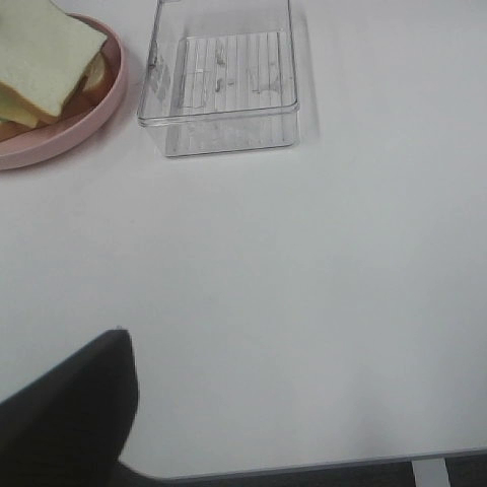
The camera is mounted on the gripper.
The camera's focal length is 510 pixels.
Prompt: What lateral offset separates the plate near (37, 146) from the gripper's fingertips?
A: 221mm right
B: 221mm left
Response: B: 221mm left

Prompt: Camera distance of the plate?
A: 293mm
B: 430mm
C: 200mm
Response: B: 430mm

